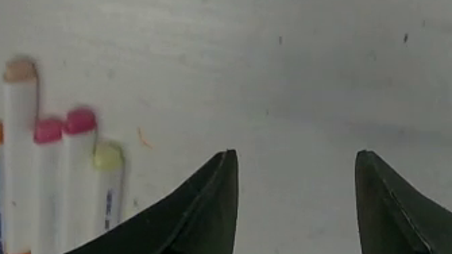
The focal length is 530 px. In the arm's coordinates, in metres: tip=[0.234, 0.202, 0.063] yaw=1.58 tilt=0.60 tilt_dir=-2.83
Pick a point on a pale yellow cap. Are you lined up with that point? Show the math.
Pale yellow cap: at (108, 153)
Spot straight below the gripper: (326, 82)
Offset right in the image ≈ -0.091 m
Offset up in the image ≈ -0.035 m
Image right, in the arm's axes = (cos(yaw), sin(yaw)) = (cos(1.58), sin(1.58)) = (-0.009, 1.000)
Image up, in the arm's axes = (-sin(yaw), cos(yaw)) = (-1.000, -0.009)
Move = offset right × image right + offset up × image up = -0.091 × (-0.009, 1.000) + (-0.035) × (-1.000, -0.009) = (0.036, -0.091) m
Goal = tip + move = (0.234, 0.202) + (0.036, -0.091) = (0.270, 0.111) m
Length of the move = √(0.036² + (-0.091)²) = 0.098 m
Lined up (within 0.02 m)? 0.098 ≥ 0.02, so no
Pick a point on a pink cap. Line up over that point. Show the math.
Pink cap: at (49, 129)
Spot straight below the gripper: (326, 82)
Offset right in the image ≈ -0.117 m
Offset up in the image ≈ -0.026 m
Image right, in the arm's axes = (cos(yaw), sin(yaw)) = (cos(1.58), sin(1.58)) = (-0.009, 1.000)
Image up, in the arm's axes = (-sin(yaw), cos(yaw)) = (-1.000, -0.009)
Move = offset right × image right + offset up × image up = -0.117 × (-0.009, 1.000) + (-0.026) × (-1.000, -0.009) = (0.027, -0.117) m
Goal = tip + move = (0.234, 0.202) + (0.027, -0.117) = (0.261, 0.085) m
Length of the move = √(0.027² + (-0.117)²) = 0.120 m
Lined up before moving (within 0.02 m)? 0.120 ≥ 0.02, so no
